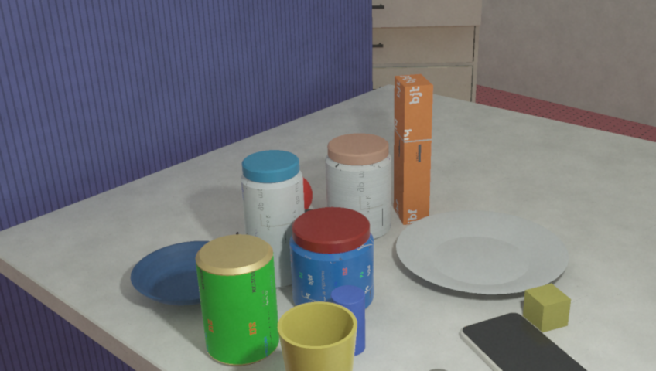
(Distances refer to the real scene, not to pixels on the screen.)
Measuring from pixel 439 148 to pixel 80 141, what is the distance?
56.9 cm

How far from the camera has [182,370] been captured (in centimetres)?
70.8

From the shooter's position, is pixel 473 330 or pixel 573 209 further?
pixel 573 209

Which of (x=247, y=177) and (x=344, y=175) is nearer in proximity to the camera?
(x=247, y=177)

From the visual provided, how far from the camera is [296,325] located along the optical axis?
0.622 m

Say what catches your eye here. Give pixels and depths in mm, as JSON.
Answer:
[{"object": "can", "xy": [238, 299], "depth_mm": 676}, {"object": "jar", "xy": [360, 178], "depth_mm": 887}]

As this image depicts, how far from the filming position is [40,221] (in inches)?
39.85

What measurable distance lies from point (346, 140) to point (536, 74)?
291.2 cm

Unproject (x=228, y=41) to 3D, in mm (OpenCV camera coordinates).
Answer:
(-173, -250, 1268)

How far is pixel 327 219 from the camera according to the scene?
78.2cm

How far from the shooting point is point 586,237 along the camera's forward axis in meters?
0.922

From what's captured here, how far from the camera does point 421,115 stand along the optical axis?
0.908m

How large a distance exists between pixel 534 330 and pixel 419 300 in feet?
0.424

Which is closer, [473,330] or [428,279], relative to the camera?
[473,330]

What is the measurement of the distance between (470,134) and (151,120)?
0.541 metres

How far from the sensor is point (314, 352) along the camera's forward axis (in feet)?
1.865

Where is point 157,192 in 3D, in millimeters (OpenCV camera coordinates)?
(-254, 10, 1089)

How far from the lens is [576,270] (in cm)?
85.1
